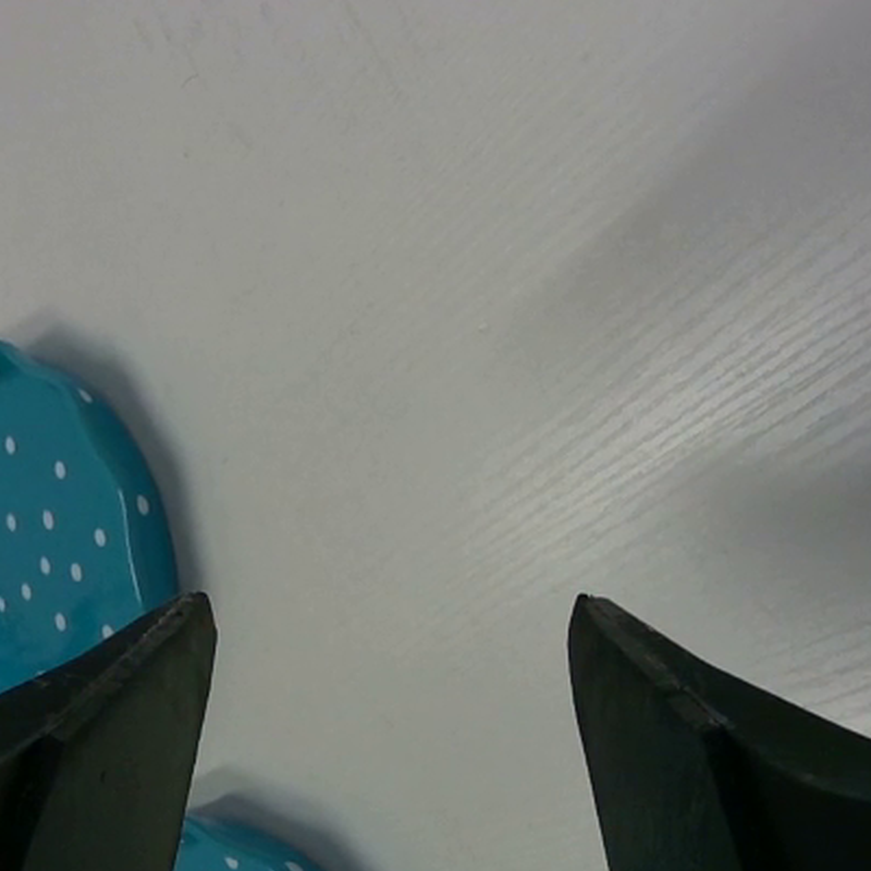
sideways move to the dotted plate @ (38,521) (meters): left 0.155
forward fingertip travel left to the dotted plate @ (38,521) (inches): 6.1
